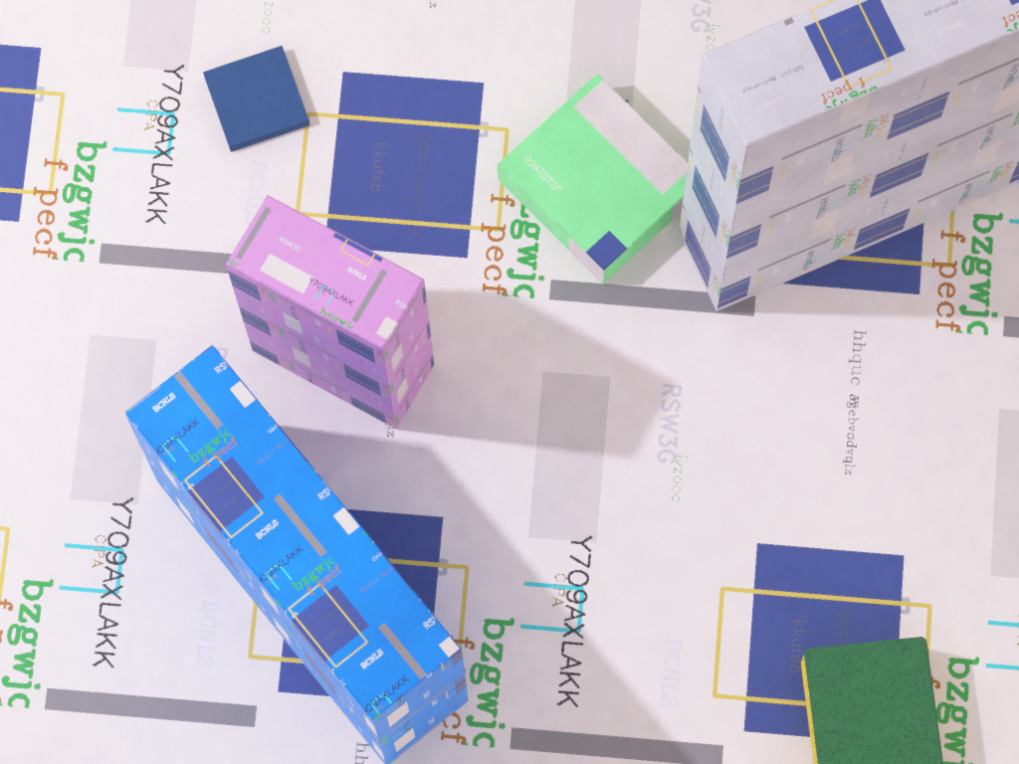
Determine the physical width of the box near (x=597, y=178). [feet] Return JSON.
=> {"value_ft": 0.3}
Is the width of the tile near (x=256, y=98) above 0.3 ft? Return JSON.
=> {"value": false}
